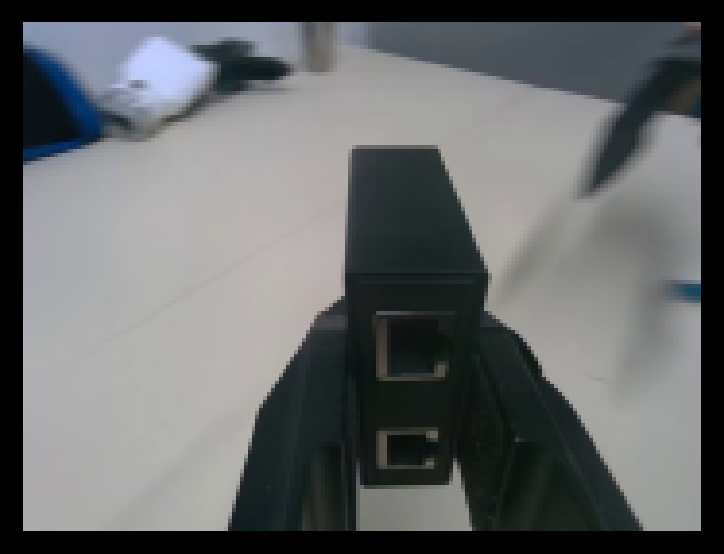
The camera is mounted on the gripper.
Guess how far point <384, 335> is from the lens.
about 6.5 cm
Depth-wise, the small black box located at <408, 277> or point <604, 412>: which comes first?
the small black box located at <408, 277>
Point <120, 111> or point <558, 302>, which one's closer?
point <558, 302>
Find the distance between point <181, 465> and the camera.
about 18.0 cm
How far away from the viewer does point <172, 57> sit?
about 46.6 cm
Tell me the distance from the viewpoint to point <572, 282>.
about 27.5 cm
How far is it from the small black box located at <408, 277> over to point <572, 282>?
about 25.2 cm
